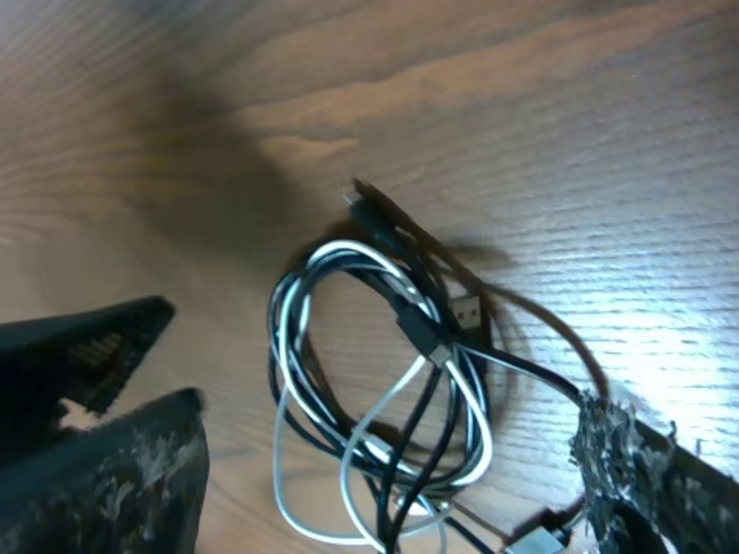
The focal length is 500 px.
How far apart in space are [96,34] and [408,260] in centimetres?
23.5

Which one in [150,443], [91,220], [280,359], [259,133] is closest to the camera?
[150,443]

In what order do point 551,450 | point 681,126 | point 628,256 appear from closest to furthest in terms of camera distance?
point 681,126, point 628,256, point 551,450

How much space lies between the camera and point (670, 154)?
139 millimetres

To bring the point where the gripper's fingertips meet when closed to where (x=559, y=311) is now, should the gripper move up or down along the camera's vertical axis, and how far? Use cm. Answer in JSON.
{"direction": "up", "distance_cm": 2.2}

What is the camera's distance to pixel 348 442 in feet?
0.855

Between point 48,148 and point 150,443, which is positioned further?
point 48,148

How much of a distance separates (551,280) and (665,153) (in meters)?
0.055

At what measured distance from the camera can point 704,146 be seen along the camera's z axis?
13.4 cm

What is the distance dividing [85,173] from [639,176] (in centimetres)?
35.5

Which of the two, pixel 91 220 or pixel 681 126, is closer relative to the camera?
pixel 681 126

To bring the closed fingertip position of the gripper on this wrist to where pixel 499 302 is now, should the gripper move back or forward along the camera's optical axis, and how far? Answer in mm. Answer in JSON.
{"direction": "forward", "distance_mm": 96}

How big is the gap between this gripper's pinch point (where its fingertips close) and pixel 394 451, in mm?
145

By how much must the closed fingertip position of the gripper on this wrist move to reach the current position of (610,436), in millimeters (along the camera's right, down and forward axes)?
(38, -8, -14)

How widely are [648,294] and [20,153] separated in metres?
0.469

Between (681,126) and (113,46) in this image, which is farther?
(113,46)

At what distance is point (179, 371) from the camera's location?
383mm

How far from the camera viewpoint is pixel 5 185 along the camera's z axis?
0.460 metres

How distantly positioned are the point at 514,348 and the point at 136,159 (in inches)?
9.93

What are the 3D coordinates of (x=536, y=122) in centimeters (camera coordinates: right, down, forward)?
(5.3, -4.9, 15.8)

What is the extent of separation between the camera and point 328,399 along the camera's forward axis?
11.00 inches

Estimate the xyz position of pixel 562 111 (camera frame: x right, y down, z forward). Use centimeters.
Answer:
(6.0, -5.1, 15.2)

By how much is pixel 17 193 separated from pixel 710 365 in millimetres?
524

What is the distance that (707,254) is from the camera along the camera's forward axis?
0.467ft

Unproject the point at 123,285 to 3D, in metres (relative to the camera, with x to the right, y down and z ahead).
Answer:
(-0.188, 0.007, 0.386)

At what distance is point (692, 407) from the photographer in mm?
161

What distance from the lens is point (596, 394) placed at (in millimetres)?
180
